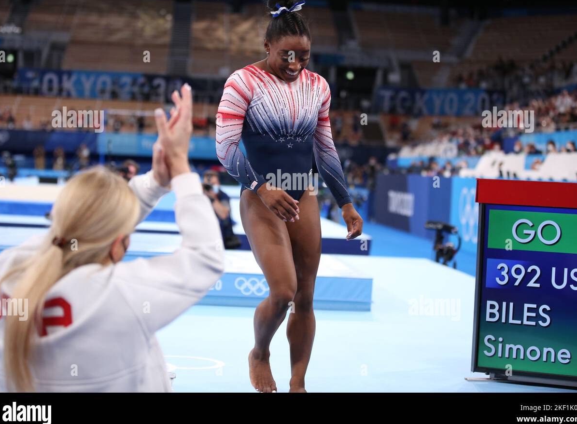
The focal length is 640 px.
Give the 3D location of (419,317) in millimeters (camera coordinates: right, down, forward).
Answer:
(1041, 841, 5129)

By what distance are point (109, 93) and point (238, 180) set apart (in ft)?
81.1

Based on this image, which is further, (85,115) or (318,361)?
(85,115)

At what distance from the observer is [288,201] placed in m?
2.62

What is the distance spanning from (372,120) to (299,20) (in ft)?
82.0

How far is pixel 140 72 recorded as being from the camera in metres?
27.5

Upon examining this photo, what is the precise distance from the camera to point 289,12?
278 centimetres

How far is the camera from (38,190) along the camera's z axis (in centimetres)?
1110

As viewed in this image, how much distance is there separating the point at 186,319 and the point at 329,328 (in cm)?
106

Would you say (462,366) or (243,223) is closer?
(243,223)

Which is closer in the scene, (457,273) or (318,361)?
(318,361)

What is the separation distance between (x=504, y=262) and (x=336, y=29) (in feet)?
96.7

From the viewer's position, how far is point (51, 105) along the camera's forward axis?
25.7 meters

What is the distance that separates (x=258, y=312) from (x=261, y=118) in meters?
0.87

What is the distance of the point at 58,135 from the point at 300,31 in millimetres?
22390

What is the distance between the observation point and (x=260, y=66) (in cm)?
293

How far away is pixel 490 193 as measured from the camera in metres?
3.50

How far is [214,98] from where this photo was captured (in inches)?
1016

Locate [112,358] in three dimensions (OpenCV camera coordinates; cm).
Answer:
(-40, 34, 149)

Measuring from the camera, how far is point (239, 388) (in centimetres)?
315

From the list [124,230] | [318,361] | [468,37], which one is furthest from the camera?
[468,37]

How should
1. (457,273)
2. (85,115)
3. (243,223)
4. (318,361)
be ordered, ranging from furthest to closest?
(85,115)
(457,273)
(318,361)
(243,223)

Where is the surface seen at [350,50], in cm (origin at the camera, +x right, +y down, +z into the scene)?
(290, -751, 2992)
